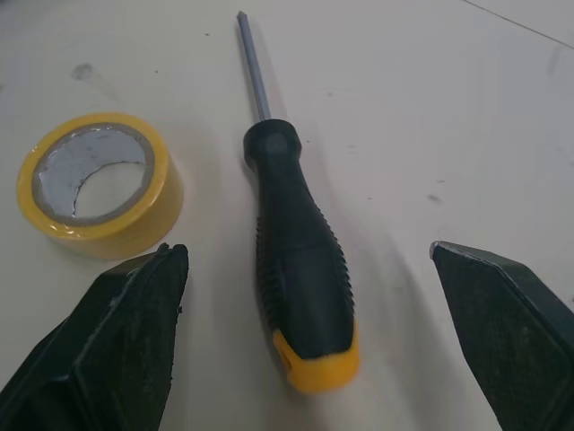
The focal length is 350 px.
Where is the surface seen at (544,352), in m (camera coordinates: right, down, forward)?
(0.043, 0.023, 0.058)

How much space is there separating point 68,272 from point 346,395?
98 mm

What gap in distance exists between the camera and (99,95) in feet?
0.498

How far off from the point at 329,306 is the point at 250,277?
3.4cm

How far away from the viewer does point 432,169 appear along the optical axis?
0.459 ft

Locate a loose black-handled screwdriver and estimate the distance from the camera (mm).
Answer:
(301,270), 97 mm

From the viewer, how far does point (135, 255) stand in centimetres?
12.1

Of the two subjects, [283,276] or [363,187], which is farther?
[363,187]

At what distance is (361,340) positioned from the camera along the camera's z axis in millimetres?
110

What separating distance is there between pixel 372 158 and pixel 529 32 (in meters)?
0.118

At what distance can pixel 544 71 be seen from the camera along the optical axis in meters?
0.165

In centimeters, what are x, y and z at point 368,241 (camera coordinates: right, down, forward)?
(2.8, 0.9, 12.5)

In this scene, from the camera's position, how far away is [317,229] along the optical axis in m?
0.106

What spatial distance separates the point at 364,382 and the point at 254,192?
0.243 feet

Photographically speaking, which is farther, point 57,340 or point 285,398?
point 285,398

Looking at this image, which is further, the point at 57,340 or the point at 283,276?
the point at 283,276

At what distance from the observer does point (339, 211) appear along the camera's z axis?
130 mm

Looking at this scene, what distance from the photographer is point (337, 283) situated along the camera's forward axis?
0.098 meters

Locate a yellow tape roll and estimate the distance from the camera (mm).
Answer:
(99, 183), 124 mm
